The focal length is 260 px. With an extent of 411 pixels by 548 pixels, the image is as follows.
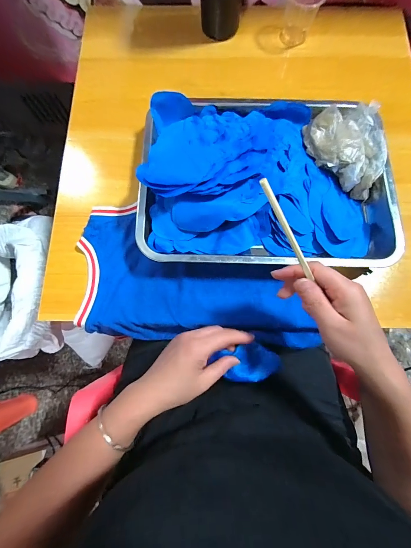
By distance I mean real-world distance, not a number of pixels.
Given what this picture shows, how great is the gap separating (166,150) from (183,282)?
187mm

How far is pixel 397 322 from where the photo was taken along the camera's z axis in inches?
15.30

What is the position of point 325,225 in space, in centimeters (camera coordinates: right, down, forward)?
(17.2, -6.9, 37.4)

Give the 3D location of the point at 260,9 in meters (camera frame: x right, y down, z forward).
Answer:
(0.118, -0.567, 0.558)

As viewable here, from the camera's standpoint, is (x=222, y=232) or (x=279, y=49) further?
(x=279, y=49)

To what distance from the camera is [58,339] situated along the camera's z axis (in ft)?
1.884

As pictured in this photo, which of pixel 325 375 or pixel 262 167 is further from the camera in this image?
pixel 325 375

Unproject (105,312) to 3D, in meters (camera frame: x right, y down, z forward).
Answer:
(-0.140, 0.054, 0.365)

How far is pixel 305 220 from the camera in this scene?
0.373 metres

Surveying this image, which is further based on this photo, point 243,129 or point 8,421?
point 8,421

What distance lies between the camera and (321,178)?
405mm

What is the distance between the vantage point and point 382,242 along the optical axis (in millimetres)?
369

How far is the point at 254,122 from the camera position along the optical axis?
38.5cm

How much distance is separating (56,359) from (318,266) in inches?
35.16

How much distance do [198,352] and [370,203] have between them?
344mm

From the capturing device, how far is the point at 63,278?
0.385 meters

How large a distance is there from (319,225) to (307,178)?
0.258 feet

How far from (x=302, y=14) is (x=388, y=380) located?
64.3 centimetres

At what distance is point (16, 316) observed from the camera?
50.3 cm

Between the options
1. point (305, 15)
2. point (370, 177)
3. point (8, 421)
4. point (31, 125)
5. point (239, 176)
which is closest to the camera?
point (239, 176)

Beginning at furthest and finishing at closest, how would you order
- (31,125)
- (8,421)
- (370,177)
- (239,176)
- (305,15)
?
(31,125) → (8,421) → (305,15) → (370,177) → (239,176)

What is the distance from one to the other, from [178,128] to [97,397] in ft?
1.374

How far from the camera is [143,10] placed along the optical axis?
0.541 metres
